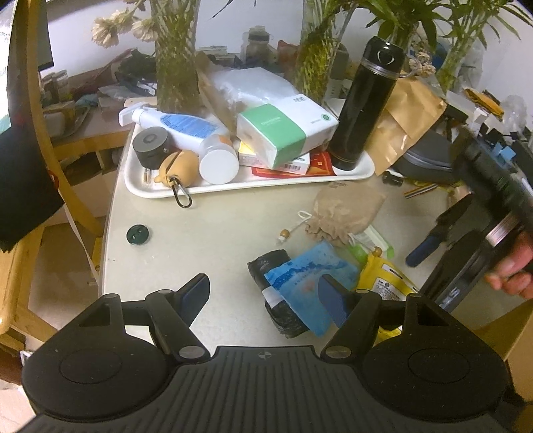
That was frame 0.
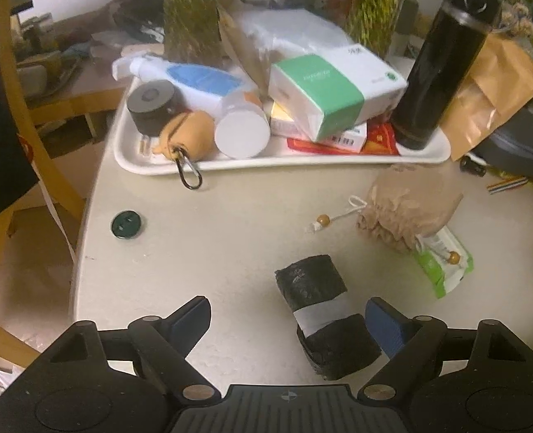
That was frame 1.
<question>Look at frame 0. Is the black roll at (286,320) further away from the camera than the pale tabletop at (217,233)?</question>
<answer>nope</answer>
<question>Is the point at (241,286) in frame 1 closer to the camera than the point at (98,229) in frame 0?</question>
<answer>yep</answer>
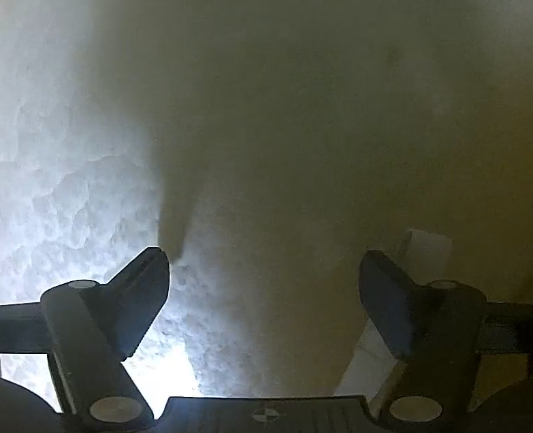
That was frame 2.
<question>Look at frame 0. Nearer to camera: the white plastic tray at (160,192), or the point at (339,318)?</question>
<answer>the point at (339,318)</answer>
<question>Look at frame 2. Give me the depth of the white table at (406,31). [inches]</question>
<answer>approx. 5.7 inches</answer>
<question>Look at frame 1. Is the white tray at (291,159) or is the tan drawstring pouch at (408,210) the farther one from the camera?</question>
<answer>the white tray</answer>
